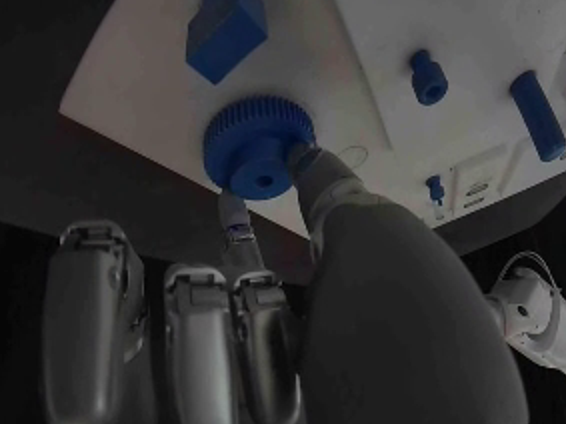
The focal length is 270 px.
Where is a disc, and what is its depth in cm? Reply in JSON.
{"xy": [255, 147], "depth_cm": 11.9}
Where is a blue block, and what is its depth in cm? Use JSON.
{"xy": [223, 23], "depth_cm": 5.7}
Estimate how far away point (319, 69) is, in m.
0.107
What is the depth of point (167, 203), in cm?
17.6
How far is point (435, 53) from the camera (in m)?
0.090
